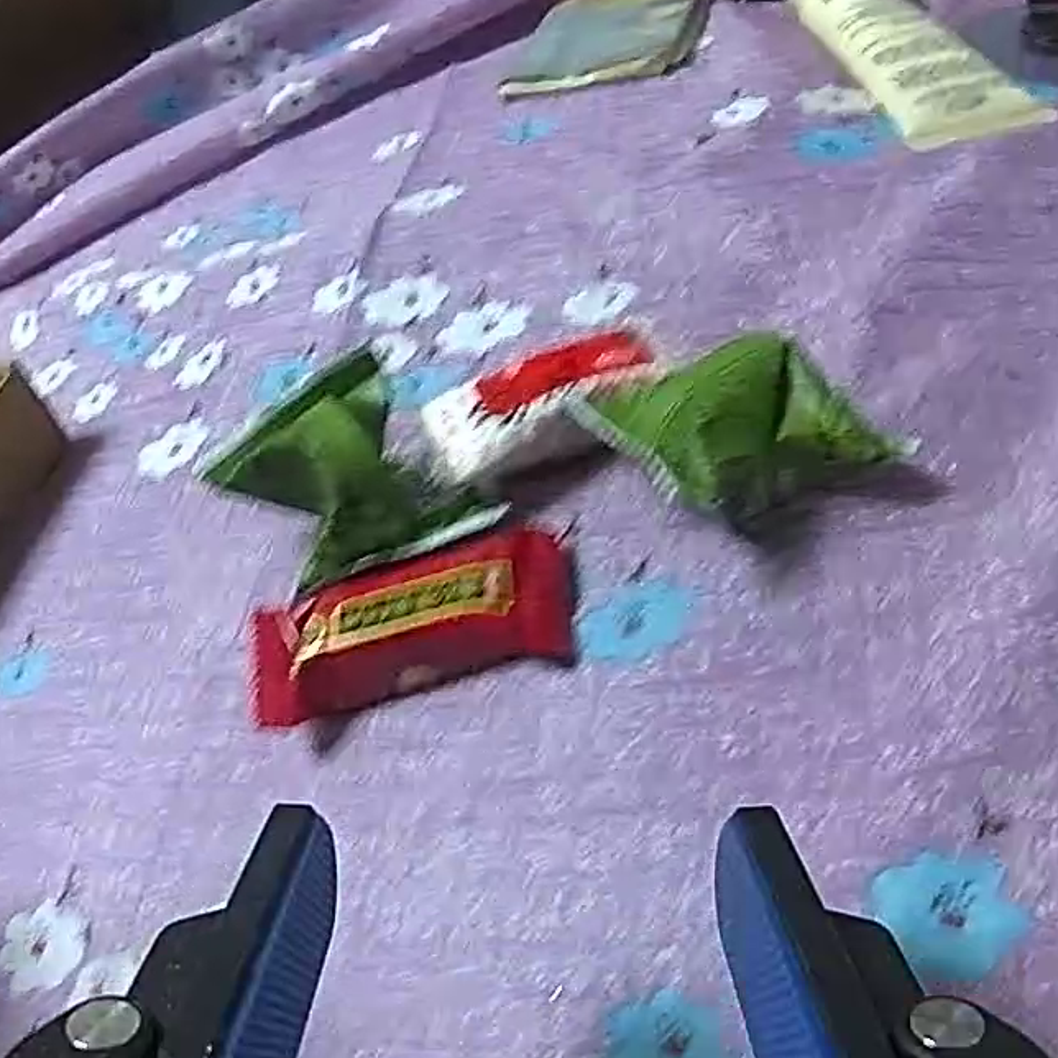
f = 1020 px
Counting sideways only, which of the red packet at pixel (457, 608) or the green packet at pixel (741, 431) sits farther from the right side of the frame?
The red packet
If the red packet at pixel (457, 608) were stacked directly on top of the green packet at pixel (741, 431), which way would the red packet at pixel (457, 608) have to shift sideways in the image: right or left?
Right
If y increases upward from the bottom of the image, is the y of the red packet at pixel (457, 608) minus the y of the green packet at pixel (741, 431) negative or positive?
Negative
